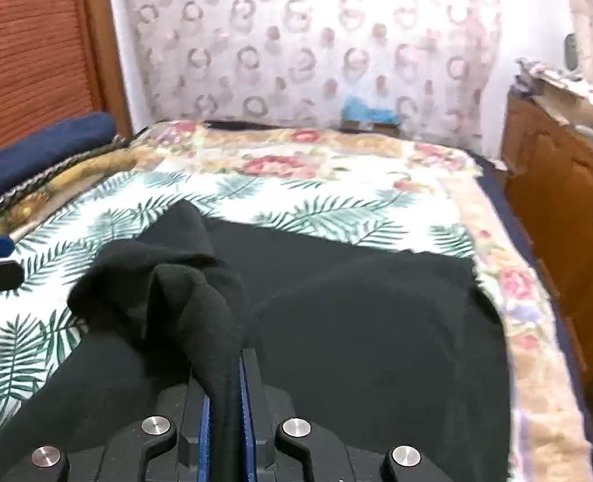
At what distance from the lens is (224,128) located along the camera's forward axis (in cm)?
149.7

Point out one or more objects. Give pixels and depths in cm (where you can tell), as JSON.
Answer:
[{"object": "wooden cabinet", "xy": [579, 227]}, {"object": "black garment", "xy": [377, 320], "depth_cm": 24.5}]

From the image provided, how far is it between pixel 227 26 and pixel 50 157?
185.9cm

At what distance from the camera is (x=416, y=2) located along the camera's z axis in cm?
160.0

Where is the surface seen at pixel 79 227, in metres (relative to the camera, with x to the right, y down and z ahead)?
(-0.269, -0.021, 0.388)

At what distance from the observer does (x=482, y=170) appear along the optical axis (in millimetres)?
1272

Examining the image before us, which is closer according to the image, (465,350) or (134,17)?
(465,350)

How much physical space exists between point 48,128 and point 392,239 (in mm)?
558

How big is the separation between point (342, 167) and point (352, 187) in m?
0.776

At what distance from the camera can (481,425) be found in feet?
0.622

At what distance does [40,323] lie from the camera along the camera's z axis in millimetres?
254

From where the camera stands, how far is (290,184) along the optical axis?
471mm

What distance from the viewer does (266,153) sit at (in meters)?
1.322

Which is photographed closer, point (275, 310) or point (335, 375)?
point (335, 375)

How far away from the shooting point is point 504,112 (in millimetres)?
1839

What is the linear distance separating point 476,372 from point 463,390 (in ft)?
0.085

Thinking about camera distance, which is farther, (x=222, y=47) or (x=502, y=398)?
(x=222, y=47)

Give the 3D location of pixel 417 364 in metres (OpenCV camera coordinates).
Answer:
(0.082, 0.078, 0.215)
